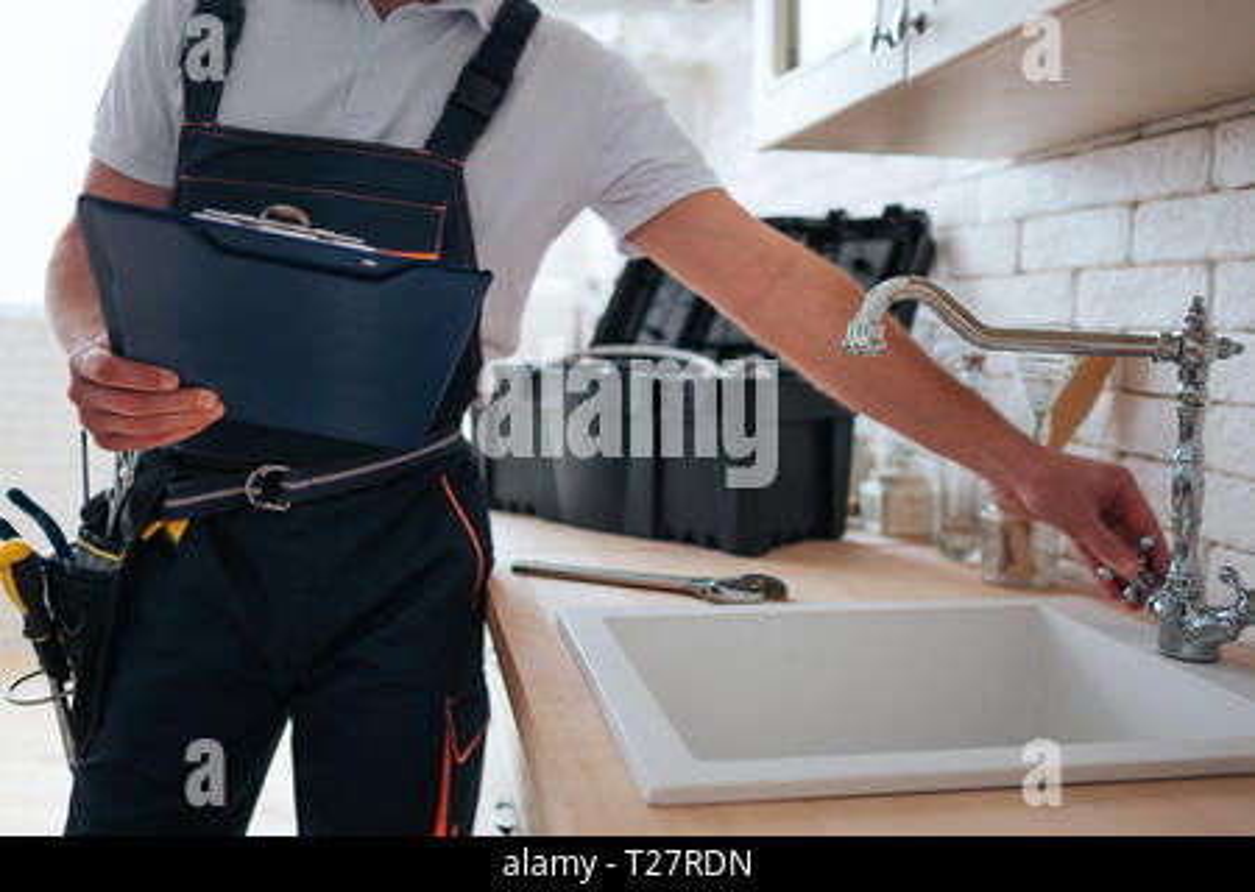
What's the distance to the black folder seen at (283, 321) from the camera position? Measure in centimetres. 105.8 cm
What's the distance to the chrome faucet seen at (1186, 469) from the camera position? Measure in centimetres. 118.2 cm
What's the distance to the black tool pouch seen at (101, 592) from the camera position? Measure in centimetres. 122.7 cm
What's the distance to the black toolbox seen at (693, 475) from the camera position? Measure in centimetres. 164.0 cm
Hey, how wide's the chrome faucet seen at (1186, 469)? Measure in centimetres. 20.1 cm
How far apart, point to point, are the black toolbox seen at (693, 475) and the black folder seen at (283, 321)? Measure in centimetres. 66.6 cm
